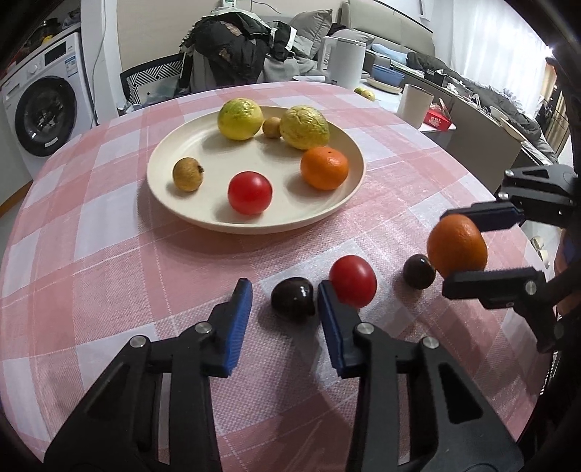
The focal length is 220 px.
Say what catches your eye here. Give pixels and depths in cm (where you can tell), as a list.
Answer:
- red tomato (353, 280): 11.2 cm
- tiny brown fruit (272, 128): 22.8 cm
- pink checked tablecloth (90, 254)
- yellow-green fruit (239, 119): 20.2 cm
- dark fruit (293, 298): 10.8 cm
- cream plate (174, 160)

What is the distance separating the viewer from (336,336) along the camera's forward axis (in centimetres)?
7.6

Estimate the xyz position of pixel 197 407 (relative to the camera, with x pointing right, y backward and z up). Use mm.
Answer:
(-23, -41, -47)

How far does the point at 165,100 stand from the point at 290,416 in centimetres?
173.3

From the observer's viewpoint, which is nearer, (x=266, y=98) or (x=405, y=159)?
(x=405, y=159)

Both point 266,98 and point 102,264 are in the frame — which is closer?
point 102,264

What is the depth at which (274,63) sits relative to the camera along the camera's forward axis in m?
0.954

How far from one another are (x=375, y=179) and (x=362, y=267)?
132 mm

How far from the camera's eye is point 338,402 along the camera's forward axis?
91mm

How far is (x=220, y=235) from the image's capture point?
0.158 meters

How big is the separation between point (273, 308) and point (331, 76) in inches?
35.44

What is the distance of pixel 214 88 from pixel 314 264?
1.096 meters

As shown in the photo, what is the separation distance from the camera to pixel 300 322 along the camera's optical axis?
4.77 inches

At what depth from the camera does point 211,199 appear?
17.4 cm

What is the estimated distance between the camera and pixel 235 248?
151 mm

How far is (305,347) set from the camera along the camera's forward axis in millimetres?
112

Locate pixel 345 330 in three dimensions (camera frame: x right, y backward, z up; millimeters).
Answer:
(24, -78, -40)

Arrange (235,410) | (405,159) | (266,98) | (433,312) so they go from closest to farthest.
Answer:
(235,410) < (433,312) < (405,159) < (266,98)
